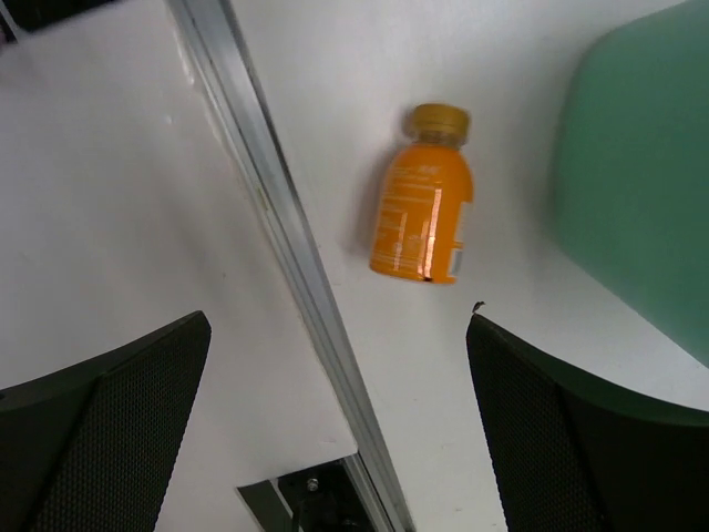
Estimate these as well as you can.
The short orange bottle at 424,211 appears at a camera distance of 10.6 in.
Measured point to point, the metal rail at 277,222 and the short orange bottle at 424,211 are 4.6 in apart.
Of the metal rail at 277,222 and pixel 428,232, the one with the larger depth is the metal rail at 277,222.
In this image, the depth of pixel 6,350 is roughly 13.8 in.
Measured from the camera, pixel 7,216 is 12.1 in away.
